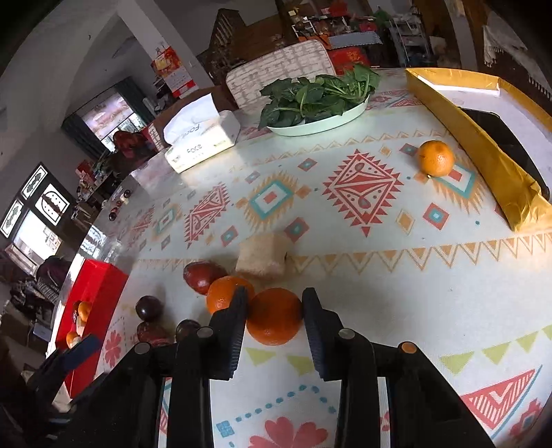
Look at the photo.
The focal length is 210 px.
What's the distance from my viewpoint to the tabletop at <379, 261> in centimeters? A rough figure will do. Leave out the unit.
13
I'd like to know the distance between the orange at <274, 316> and the tabletop at <379, 261>. (in centimeters) A rough figure will do. Leave out the unit.
8
I want to know how far the point at <390, 321> is from the point at <211, 114>. (in centimeters) A rough figure will do. Leave out the unit.
40
Estimate the distance from the camera to the orange at <274, 316>. (in centimeters) A rough figure will do. Leave out the unit.
11
